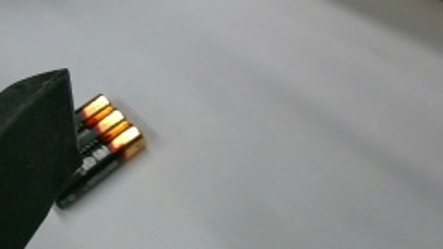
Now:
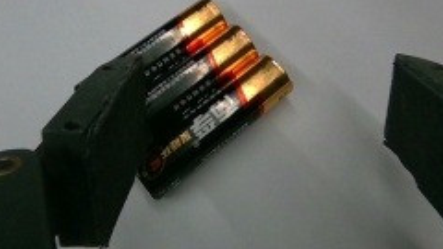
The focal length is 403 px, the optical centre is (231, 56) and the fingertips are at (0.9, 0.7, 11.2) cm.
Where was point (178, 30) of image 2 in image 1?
[82, 113]
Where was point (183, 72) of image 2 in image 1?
[82, 135]
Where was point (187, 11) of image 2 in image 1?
[88, 102]
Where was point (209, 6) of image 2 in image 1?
[102, 98]
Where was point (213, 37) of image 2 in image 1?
[102, 115]
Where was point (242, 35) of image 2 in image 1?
[119, 113]
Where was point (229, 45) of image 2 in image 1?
[110, 118]
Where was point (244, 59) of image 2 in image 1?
[119, 126]
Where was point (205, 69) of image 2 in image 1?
[95, 132]
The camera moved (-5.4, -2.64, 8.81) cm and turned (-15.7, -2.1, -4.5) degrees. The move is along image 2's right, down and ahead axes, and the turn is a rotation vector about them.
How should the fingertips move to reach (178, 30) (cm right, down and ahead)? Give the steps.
Same point in image 1: (82, 113)
Lens distortion: small
Without the rotation = (82, 113) rotated by (15.7, 2.1, 4.5) degrees = (99, -9)
Shift in x = 99 − 178 = -79 px
Pixels from centre = 99 − 231 = -132 px
Depth = (focal length × move right − pixels from centre × move ahead) ÷ shift = (403 × (-5.4) − (-132) × 8.81) ÷ (-79) = (-2176.2 − (-1162.92)) ÷ (-79) = -1013.28 ÷ (-79) = 12.8 cm
Right of the camera = (x − centre x) × depth ÷ focal length = (178 − 231) × 12.8 ÷ 403 = -1.7 cm
Down from the camera = (y − centre y) × depth ÷ focal length = (30 − 56) × 12.8 ÷ 403 = -0.8 cm
From the fingertips = (right, down, depth) − fingertips = (-1.7, -0.8, 12.8) − (0.9, 0.7, 11.2) = (-2.6, -1.5, 1.6) cm
Between the fingers? no
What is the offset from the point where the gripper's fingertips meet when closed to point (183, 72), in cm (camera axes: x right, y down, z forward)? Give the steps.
Same point in image 1: (82, 135)
Lens distortion: small
Without the rotation = (82, 135) rotated by (15.7, 2.1, 4.5) degrees = (99, 12)
Shift in x = 99 − 183 = -84 px
Pixels from centre = 99 − 231 = -132 px
Depth = (focal length × move right − pixels from centre × move ahead) ÷ shift = (403 × (-5.4) − (-132) × 8.81) ÷ (-84) = (-2176.2 − (-1162.92)) ÷ (-84) = -1013.28 ÷ (-84) = 12.1 cm
Right of the camera = (x − centre x) × depth ÷ focal length = (183 − 231) × 12.1 ÷ 403 = -1.4 cm
Down from the camera = (y − centre y) × depth ÷ focal length = (72 − 56) × 12.1 ÷ 403 = 0.5 cm
From the fingertips = (right, down, depth) − fingertips = (-1.4, 0.5, 12.1) − (0.9, 0.7, 11.2) = (-2.3, -0.2, 0.9) cm
Between the fingers? maybe
